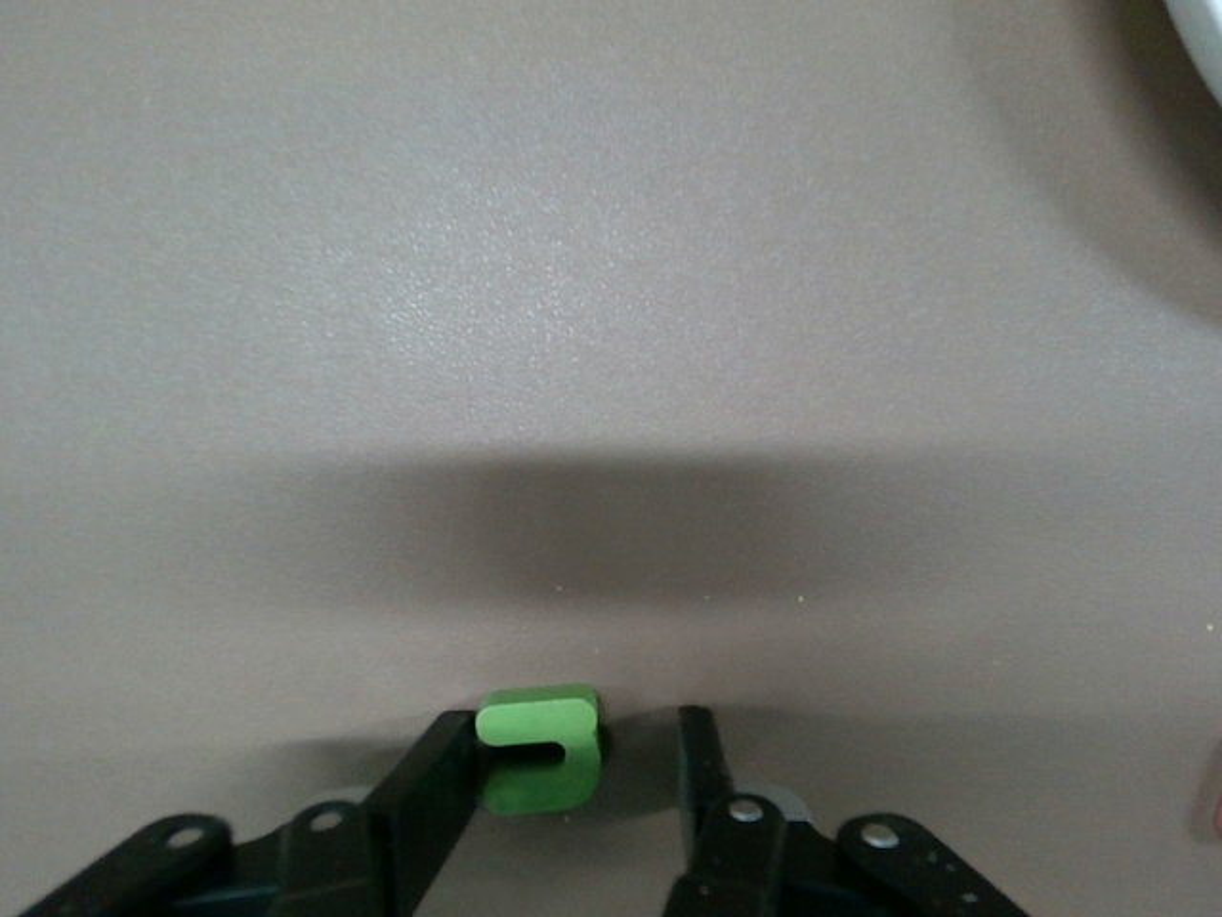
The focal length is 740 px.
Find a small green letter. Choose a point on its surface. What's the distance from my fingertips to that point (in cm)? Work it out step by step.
Where the fingertips would meet: at (570, 746), depth ≈ 16.4 cm
Small green letter: at (558, 717), depth ≈ 14.8 cm
Ahead = object depth - fingertip depth = 14.8 - 16.4 = -1.6 cm
Right of the fingertips ≈ -0.1 cm
Down from the fingertips ≈ -1.2 cm
Distance = √(ahead² + right² + down²) = √((-1.6)² + (-0.1)² + (-1.2)²) = 2.0 cm
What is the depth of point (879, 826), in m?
0.107
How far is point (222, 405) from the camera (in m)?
0.145
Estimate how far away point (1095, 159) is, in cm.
14.9
